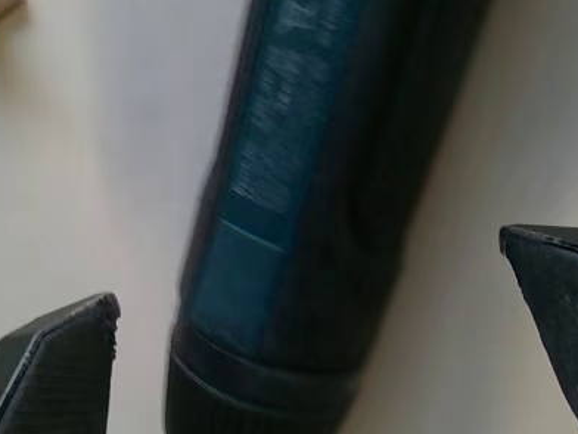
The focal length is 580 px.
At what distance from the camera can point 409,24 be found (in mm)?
91

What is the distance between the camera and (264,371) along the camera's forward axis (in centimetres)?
10.5

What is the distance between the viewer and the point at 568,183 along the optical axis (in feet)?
0.41

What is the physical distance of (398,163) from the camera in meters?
0.10

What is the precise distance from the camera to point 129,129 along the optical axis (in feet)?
0.48

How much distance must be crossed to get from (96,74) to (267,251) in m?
0.07

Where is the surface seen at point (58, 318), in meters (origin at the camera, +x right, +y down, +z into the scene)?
(-0.035, 0.016, 0.087)

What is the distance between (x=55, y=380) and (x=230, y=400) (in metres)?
0.04

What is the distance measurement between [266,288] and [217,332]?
1.3cm

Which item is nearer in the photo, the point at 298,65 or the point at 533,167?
the point at 298,65

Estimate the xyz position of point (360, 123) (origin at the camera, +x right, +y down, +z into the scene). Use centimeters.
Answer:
(1.1, -1.5, 9.4)

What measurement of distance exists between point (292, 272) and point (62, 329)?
0.04 metres

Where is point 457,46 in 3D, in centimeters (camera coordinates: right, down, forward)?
(2.8, -2.8, 9.8)

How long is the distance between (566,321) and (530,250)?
0.02 meters

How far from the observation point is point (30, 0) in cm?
14.3

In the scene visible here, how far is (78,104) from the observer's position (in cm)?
14.9

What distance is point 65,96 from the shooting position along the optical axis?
0.490 ft

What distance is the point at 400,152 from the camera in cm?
9.9

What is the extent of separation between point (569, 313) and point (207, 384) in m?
0.07
